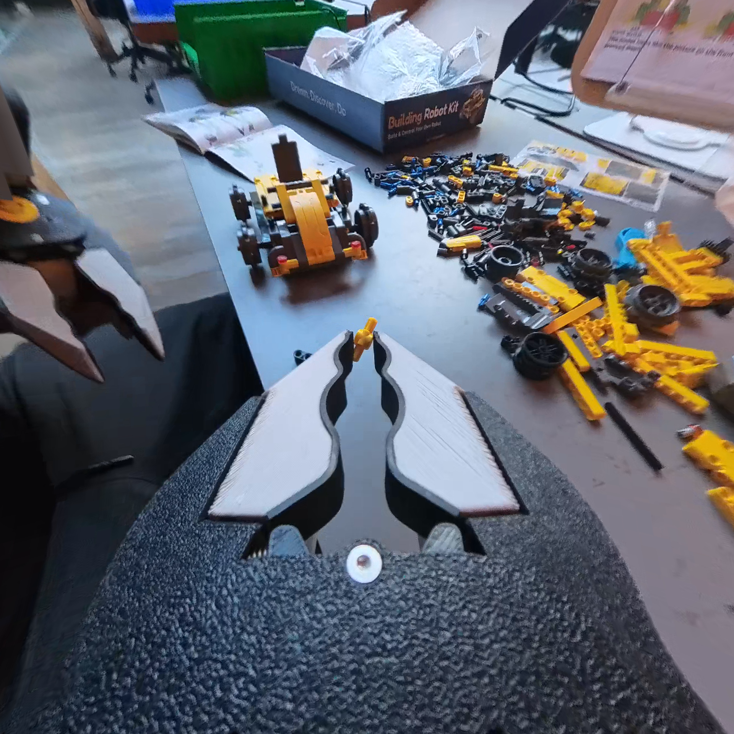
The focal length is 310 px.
Who is nearer to the camera, point (504, 518) or point (98, 501)?
A. point (504, 518)
B. point (98, 501)
Answer: A. point (504, 518)
Work out how far point (12, 297) is from the camera's viewpoint.
A. 13.9 in
B. 7.9 in
Answer: B. 7.9 in
How far is point (424, 364) from me, looking through this camera?
A. 9.1 in
B. 2.1 in
C. 4.4 in
Answer: C. 4.4 in
